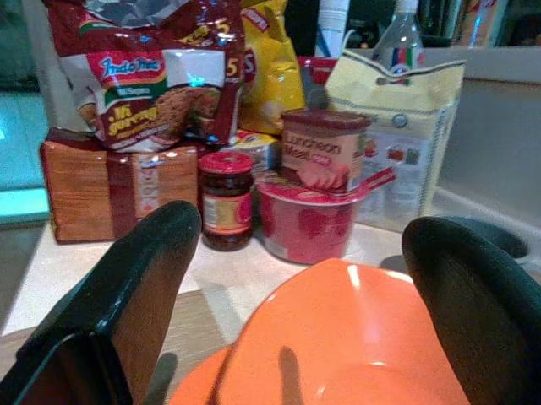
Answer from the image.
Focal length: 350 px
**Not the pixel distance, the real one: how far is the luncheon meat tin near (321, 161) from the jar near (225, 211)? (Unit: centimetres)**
That's roughly 11.8 centimetres.

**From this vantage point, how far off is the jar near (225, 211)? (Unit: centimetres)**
About 38.1 centimetres from the camera.

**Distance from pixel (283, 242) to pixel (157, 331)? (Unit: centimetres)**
Best guess: 30.6 centimetres.

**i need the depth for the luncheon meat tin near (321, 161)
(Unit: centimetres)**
The depth is 35.4 centimetres.

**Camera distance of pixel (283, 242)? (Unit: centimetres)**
38.0 centimetres.

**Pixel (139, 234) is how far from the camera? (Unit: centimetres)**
Looks like 7.8 centimetres.

